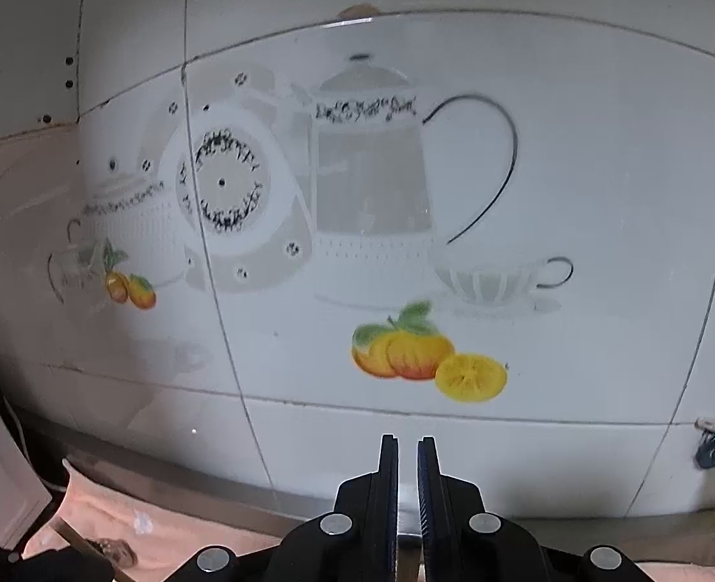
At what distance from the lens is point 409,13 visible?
0.554 feet

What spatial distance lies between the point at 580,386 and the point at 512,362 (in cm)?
5.0

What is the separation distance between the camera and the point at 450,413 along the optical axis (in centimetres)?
25.0

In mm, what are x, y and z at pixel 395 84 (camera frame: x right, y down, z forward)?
(17, -109, 186)

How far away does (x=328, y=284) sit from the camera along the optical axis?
0.239 meters

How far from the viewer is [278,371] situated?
0.905ft

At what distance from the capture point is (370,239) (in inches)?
8.71

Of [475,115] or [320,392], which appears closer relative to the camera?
[475,115]

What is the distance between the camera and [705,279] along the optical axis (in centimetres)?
16.6

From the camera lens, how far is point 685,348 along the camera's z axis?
18.4 centimetres

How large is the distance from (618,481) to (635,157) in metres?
0.240

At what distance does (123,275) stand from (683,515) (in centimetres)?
53.4

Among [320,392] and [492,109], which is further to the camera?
[320,392]

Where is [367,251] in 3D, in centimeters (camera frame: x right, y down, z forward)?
(0.6, -2.2, 22.4)

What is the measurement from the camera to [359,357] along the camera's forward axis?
25.2cm

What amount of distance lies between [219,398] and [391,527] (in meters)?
0.266

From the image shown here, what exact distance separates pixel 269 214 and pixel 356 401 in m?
0.139

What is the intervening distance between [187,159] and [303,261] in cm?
10.6

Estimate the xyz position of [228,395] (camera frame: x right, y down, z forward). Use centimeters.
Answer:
(-10.6, 8.1, 30.2)

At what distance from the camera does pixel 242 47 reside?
0.197 meters

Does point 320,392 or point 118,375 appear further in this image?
point 118,375
